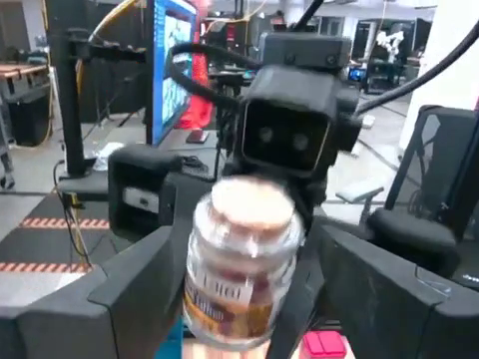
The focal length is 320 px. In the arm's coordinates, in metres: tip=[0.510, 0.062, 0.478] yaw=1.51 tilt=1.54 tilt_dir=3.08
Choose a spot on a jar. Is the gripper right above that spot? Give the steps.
Jar: at (239, 264)
Where the gripper would land: (248, 238)
Error right in the picture ≈ -0.003 m
Error up in the picture ≈ -0.014 m
Picture right, in the arm's axes = (cos(yaw), sin(yaw)) = (cos(1.51), sin(1.51)) = (0.061, 0.998)
Picture up, in the arm's axes = (-sin(yaw), cos(yaw)) = (-0.998, 0.061)
Move = error right × picture right + error up × picture up = -0.003 × (0.061, 0.998) + (-0.014) × (-0.998, 0.061) = (0.014, -0.004) m
Goal = tip + move = (0.510, 0.062) + (0.014, -0.004) = (0.524, 0.058) m
Length of the move = √(0.014² + (-0.004)²) = 0.015 m
Lined up (within 0.02 m)? 0.015 < 0.02, so yes
